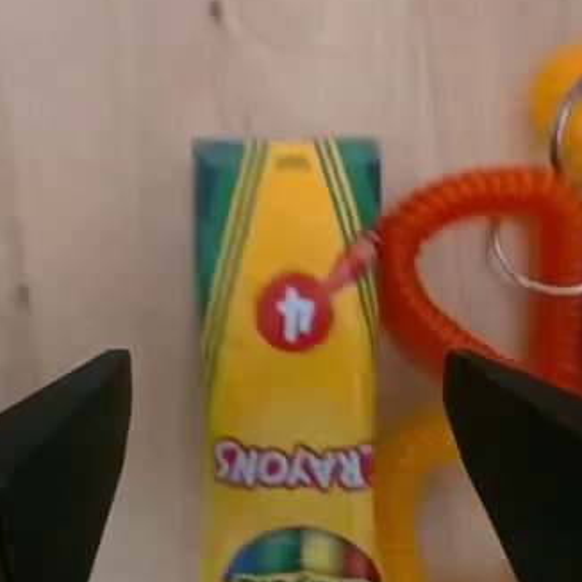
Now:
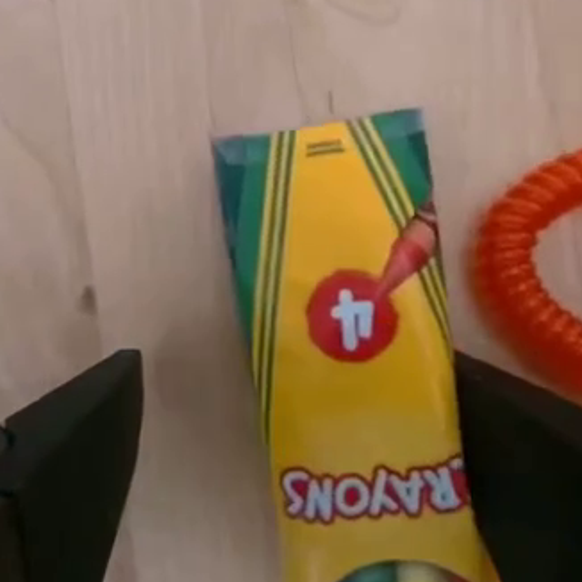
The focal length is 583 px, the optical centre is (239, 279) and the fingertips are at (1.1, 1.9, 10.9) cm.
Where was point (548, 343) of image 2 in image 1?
[428, 340]
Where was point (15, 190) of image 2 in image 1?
out of view
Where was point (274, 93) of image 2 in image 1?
[196, 111]
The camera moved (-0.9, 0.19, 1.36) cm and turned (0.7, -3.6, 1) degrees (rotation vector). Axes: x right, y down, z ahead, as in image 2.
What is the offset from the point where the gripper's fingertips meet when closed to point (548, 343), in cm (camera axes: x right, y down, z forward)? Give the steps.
Match in image 1: (428, 340)
Lens distortion: small
Without the rotation = (428, 340) rotated by (-0.7, 3.6, -1) degrees = (471, 345)
Parallax in x = 471 - 548 = -77 px
Pixels from centre = 471 - 239 = 232 px
Depth = (focal length · move right - pixels from centre · move ahead) / parallax = (583 · (-0.9) - 232 · 1.36) / (-77) = (-524.7 - 315.52) / (-77) = -840.22 / (-77) = 10.9 cm
Right of the camera = (x - centre x) · depth / focal length = (548 - 239) · 10.9 / 583 = 5.8 cm
Down from the camera = (y - centre y) · depth / focal length = (343 - 279) · 10.9 / 583 = 1.2 cm
From the fingertips = (right, down, depth) - fingertips = (5.8, 1.2, 10.9) - (1.1, 1.9, 10.9) = (4.7, -0.7, 0.0) cm
Would closing now pinch that exact spot? maybe
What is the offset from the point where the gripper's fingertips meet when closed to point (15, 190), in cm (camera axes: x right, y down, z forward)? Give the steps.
Match in image 1: out of view, so can't triangulate
Estimated depth ≈ 11.9 cm
Right of the camera = (x - centre x) · depth / focal length = (15 - 239) · 11.9 / 583 = -4.6 cm
Down from the camera = (y - centre y) · depth / focal length = (190 - 279) · 11.9 / 583 = -1.8 cm
From the fingertips = (right, down, depth) - fingertips = (-4.6, -1.8, 11.9) - (1.1, 1.9, 10.9) = (-5.7, -3.7, 1.0) cm
Would closing now pinch that exact spot? no
